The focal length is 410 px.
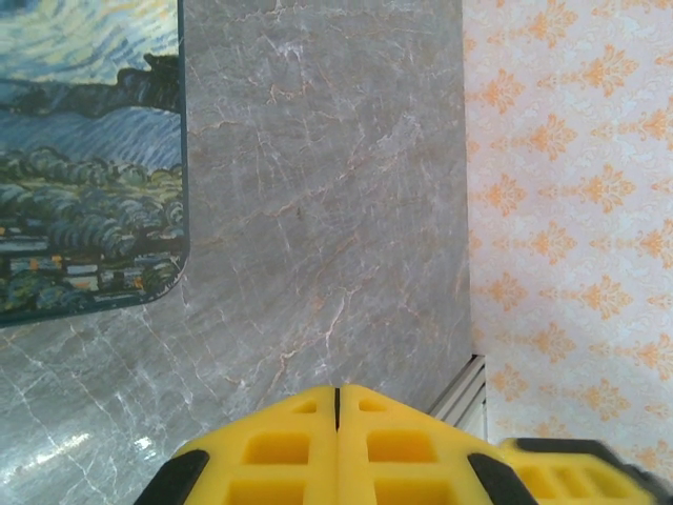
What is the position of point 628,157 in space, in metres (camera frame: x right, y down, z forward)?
(0.365, -0.118, 0.504)

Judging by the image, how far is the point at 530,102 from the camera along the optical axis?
55.2 cm

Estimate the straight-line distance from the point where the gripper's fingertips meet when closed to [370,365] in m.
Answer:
0.263

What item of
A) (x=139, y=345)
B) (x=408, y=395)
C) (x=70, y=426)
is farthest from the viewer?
(x=408, y=395)

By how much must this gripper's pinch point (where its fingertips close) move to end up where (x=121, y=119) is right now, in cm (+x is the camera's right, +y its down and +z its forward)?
(-5.1, -6.6, 0.3)

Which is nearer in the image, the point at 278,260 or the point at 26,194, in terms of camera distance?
the point at 26,194

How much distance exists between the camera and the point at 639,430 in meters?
0.537

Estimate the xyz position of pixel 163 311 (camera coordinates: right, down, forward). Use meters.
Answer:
(-0.077, 0.027, 0.190)

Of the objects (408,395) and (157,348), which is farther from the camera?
(408,395)

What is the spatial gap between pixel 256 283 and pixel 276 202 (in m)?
0.051

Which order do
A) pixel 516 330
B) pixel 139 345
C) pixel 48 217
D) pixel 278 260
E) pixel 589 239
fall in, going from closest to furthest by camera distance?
pixel 48 217 → pixel 139 345 → pixel 278 260 → pixel 589 239 → pixel 516 330

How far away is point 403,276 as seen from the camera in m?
0.397

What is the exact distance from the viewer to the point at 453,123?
0.503 meters

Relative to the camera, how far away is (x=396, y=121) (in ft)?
1.243

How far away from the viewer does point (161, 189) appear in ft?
0.347

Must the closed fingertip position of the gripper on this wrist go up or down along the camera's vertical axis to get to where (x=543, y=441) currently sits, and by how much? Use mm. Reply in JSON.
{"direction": "down", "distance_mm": 27}

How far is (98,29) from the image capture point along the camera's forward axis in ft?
0.301

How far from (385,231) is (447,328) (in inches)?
7.83

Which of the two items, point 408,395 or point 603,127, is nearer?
point 408,395

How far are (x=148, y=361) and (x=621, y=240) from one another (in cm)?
56.2

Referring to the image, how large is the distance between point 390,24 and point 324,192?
186 mm

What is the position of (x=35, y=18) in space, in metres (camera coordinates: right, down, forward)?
(-0.059, -0.047, 0.082)

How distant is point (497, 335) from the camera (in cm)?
61.1

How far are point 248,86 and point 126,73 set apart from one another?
14.1 centimetres

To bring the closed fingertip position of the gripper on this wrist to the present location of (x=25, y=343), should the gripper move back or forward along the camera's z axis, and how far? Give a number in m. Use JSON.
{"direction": "forward", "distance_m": 0.052}

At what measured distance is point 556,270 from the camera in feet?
1.842
